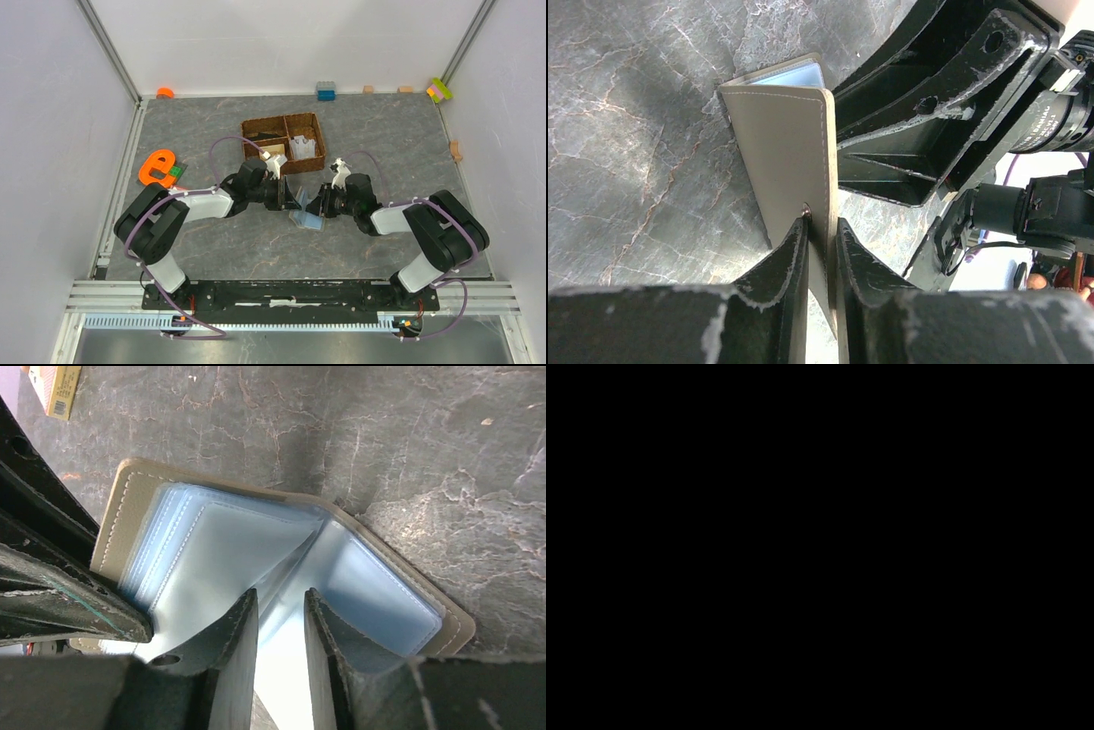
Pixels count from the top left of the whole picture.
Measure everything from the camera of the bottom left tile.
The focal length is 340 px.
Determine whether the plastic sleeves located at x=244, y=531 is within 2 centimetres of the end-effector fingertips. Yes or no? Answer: no
